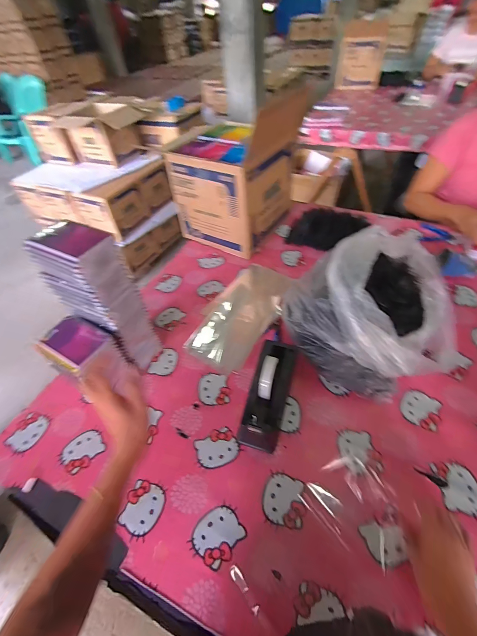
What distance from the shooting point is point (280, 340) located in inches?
29.88

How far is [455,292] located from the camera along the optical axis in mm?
835

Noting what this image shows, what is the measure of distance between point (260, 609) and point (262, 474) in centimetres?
18.3

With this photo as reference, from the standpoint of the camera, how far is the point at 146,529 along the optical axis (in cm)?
51.9

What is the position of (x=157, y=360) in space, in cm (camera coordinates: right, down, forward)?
(-20.6, 10.9, 75.6)

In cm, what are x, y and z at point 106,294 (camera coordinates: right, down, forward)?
(-25.5, -4.5, 56.9)

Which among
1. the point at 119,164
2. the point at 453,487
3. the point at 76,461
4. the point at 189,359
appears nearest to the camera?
the point at 453,487

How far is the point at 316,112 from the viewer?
2.126 meters

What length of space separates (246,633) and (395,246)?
761 millimetres

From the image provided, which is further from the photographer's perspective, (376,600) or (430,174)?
(430,174)

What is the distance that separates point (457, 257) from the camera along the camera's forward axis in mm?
866

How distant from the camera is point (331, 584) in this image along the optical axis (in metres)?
0.457

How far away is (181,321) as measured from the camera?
0.834 m

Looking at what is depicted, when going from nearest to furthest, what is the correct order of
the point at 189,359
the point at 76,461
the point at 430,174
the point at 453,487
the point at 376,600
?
the point at 376,600
the point at 453,487
the point at 76,461
the point at 189,359
the point at 430,174

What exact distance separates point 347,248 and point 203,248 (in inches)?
21.02

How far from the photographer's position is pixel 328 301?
0.597 metres

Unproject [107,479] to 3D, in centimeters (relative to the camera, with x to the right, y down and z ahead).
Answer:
(-18.0, 22.2, 40.6)

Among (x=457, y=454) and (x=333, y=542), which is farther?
(x=457, y=454)

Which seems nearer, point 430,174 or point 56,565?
point 56,565

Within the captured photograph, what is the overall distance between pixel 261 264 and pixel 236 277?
110mm

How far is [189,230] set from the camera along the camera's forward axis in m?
1.072

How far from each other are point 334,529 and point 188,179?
37.47 inches

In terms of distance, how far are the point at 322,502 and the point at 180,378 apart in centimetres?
39.2
